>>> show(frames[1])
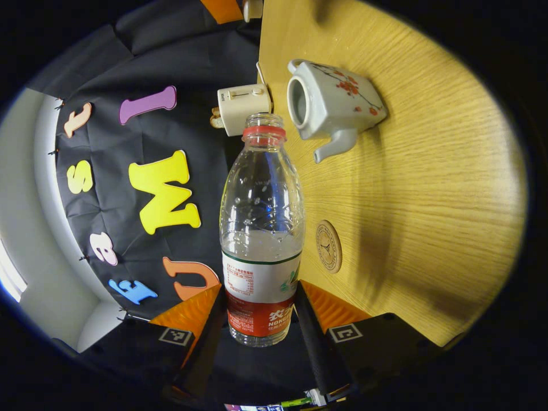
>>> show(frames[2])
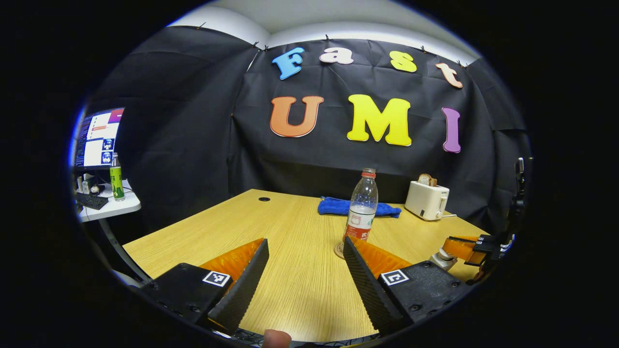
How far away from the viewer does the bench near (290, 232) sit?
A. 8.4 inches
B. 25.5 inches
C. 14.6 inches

C. 14.6 inches

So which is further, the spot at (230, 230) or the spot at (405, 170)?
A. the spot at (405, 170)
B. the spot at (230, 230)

A. the spot at (405, 170)

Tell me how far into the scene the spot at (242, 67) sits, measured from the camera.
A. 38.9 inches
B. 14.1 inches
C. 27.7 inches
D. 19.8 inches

C. 27.7 inches

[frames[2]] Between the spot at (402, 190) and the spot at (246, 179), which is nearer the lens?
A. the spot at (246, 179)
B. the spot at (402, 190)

B. the spot at (402, 190)

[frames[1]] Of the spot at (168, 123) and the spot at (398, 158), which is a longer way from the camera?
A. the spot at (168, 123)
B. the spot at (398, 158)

A. the spot at (168, 123)

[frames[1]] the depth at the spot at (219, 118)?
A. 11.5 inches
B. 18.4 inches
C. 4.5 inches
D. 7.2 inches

B. 18.4 inches

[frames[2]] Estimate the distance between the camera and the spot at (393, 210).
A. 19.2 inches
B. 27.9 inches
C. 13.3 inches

A. 19.2 inches

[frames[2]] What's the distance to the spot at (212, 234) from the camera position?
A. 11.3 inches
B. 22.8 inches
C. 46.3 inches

A. 11.3 inches

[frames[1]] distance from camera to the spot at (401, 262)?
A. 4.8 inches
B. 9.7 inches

A. 4.8 inches

